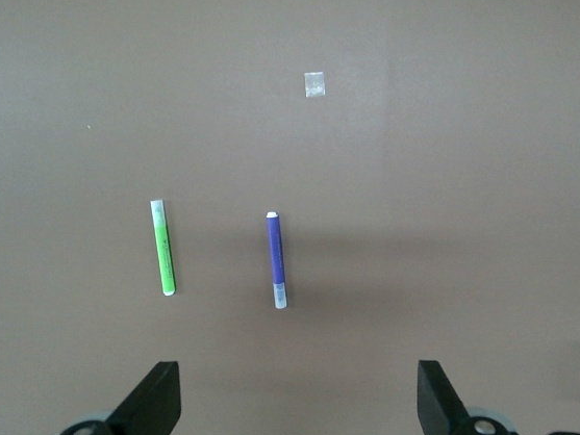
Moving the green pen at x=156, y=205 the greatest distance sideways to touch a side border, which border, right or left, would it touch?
right
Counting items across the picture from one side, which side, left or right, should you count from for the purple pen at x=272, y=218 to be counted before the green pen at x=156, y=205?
right
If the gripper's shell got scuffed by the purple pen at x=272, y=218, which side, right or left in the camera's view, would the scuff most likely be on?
left
